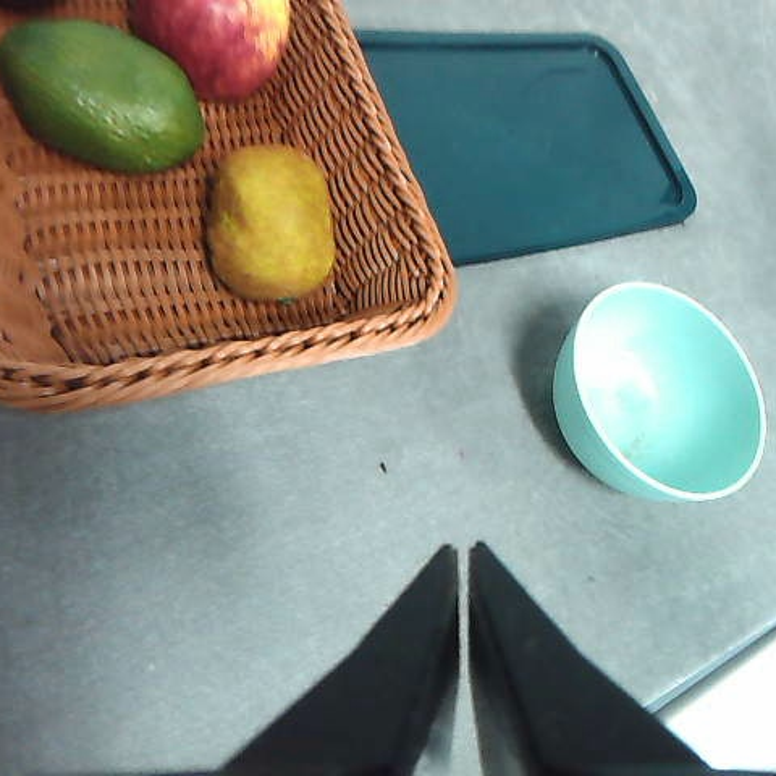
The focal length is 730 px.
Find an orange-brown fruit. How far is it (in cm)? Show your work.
Pixel: (270, 220)
Endpoints: (270, 144), (270, 299)
Size in the image = 299 - 144 = 155 px
Actual size: about 7.1 cm
Depth = focal length * actual size / size in the image = 730 * 7.1 / 155 = 33.4 cm
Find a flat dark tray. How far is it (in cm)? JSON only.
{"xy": [518, 136], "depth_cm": 47.8}
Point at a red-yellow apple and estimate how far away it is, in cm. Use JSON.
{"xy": [214, 36], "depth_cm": 32.9}
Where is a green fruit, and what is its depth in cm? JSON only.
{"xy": [102, 96], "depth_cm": 30.0}
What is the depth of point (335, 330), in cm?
29.5
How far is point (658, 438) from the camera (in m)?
0.434
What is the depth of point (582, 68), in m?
0.534
